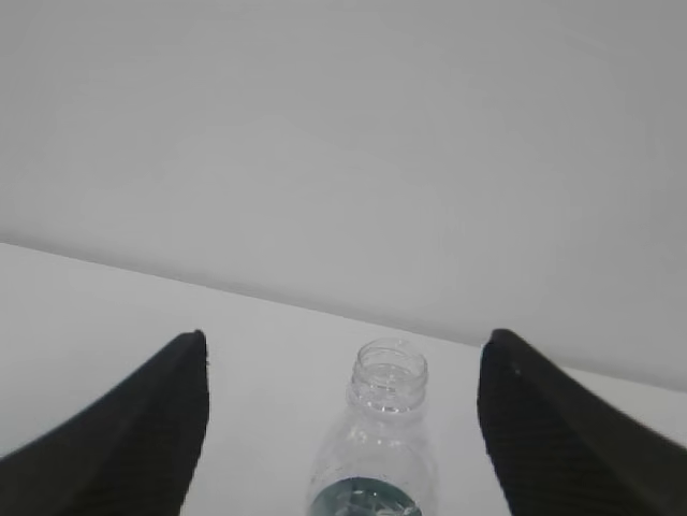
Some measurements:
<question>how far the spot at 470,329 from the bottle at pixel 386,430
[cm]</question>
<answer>35.6 centimetres</answer>
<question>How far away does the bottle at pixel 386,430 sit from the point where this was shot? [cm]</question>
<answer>19.8 centimetres</answer>
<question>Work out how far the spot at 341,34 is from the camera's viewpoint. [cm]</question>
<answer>44.7 centimetres</answer>
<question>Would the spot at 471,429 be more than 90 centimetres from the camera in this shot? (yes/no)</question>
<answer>no</answer>
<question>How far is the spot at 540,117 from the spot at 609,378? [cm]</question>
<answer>24.5 centimetres</answer>
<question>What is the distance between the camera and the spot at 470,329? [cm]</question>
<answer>53.6 centimetres</answer>
